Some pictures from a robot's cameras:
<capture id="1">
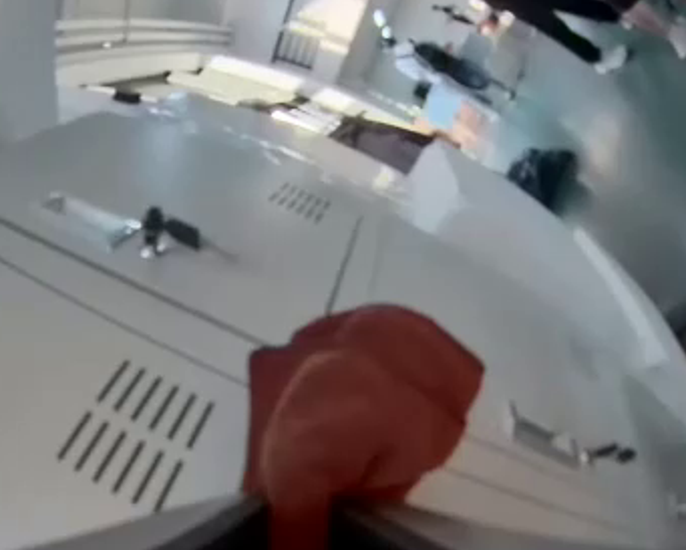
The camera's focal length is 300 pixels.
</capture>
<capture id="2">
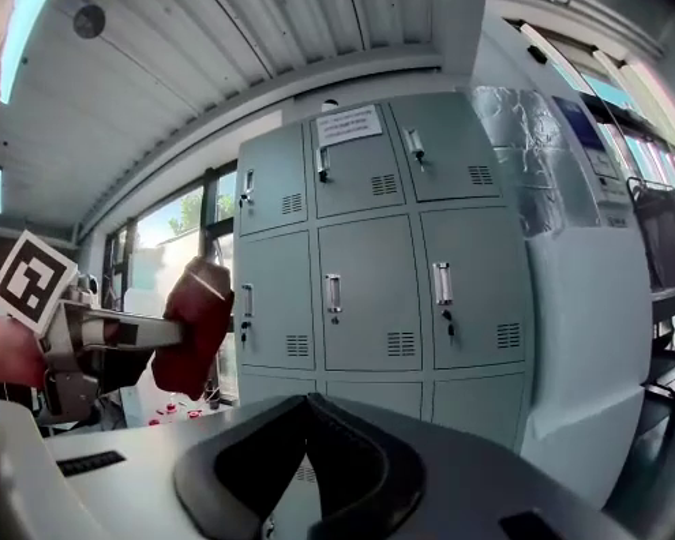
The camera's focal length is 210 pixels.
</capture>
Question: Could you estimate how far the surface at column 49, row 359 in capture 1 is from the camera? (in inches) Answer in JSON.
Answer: {"estimate_in": 4.6}

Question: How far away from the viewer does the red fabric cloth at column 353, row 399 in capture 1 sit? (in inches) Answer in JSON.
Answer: {"estimate_in": 3.9}

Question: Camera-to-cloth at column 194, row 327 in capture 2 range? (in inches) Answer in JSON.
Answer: {"estimate_in": 6.6}

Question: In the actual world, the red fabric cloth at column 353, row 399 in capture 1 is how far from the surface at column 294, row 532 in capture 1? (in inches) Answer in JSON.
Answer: {"estimate_in": 1.9}

